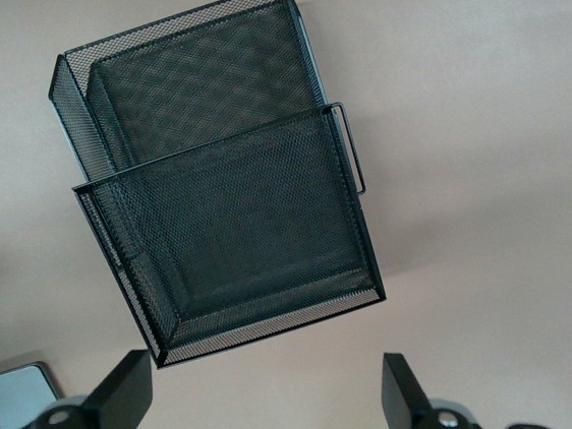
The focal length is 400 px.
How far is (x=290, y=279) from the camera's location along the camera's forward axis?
0.528 metres

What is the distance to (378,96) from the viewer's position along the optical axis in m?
0.493

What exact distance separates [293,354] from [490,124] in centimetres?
41.5

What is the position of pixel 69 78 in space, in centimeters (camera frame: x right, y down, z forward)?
(-22.2, -14.0, 41.0)

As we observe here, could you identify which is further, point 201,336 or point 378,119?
point 378,119

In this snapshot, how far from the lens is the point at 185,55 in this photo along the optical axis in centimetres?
47.9

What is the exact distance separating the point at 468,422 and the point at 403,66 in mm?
462

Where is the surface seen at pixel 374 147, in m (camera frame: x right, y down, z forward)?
(0.114, -0.086, 0.507)

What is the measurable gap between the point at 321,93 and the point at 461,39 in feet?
0.729

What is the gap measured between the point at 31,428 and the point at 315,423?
576 millimetres

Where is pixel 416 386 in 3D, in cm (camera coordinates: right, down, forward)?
(4.1, 5.4, 12.1)

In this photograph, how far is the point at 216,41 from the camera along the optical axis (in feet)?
1.563

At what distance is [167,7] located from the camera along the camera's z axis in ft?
1.539

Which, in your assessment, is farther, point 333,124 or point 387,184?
point 387,184

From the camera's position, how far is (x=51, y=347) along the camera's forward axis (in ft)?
1.848

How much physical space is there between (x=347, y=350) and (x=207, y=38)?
46.1 centimetres

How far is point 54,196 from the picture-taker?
51.6 cm

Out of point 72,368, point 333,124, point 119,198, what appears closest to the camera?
point 333,124

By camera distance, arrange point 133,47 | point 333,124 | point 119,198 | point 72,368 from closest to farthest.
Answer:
point 333,124 → point 119,198 → point 133,47 → point 72,368

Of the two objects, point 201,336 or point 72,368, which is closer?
point 201,336

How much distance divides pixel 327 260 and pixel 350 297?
0.120 meters

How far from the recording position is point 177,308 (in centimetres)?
50.2

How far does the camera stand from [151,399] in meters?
0.149
